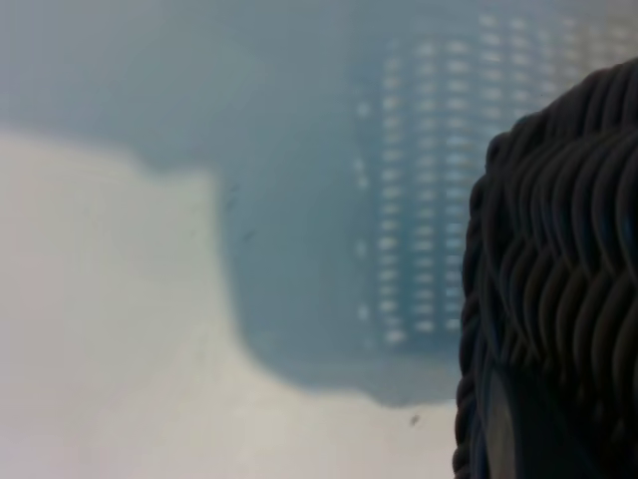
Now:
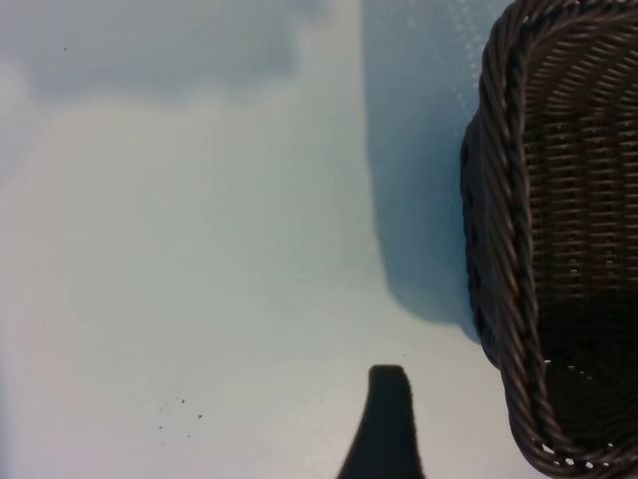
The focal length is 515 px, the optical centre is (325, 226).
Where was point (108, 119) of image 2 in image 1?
out of view
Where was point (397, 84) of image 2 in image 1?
out of view
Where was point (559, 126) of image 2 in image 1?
out of view
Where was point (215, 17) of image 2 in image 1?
out of view
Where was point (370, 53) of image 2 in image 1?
out of view
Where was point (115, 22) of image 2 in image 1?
out of view
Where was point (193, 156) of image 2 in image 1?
out of view
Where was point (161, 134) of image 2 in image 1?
out of view
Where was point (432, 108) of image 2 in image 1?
out of view
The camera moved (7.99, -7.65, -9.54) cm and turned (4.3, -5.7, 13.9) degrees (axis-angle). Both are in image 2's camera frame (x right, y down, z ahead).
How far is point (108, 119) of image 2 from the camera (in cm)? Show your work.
In image 1: out of view, so can't triangulate
Depth by eye ~ 30.3 cm
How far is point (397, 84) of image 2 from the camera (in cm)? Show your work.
In image 1: out of view, so can't triangulate
Depth by eye ~ 33.8 cm
